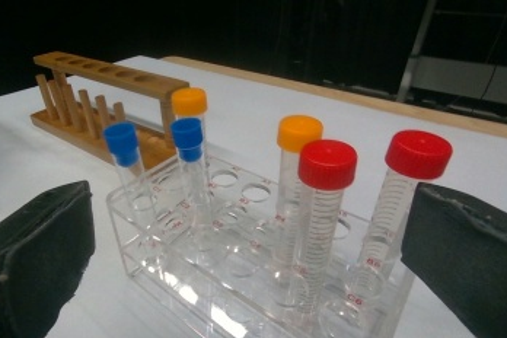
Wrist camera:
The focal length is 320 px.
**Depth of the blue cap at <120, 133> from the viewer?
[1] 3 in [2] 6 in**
2

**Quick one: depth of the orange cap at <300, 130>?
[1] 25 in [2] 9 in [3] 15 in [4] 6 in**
4

